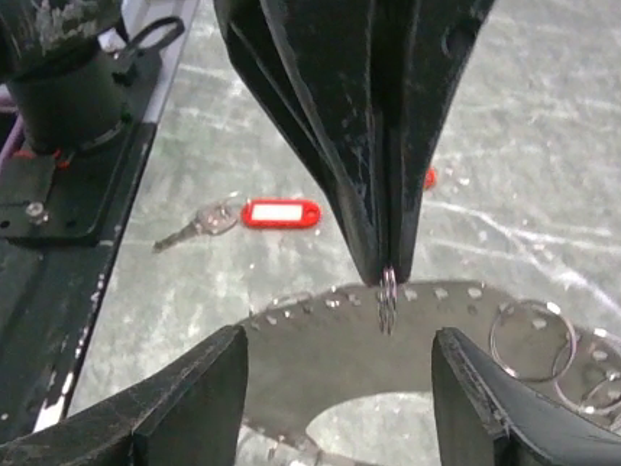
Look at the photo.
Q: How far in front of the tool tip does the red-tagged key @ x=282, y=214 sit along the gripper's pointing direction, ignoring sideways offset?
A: Approximately 18.8cm.
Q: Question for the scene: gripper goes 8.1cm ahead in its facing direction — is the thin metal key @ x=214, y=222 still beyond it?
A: Yes
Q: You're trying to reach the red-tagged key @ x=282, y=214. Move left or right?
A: Left for the red-tagged key @ x=282, y=214.
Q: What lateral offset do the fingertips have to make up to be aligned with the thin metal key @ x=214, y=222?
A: Roughly 8.7cm left.
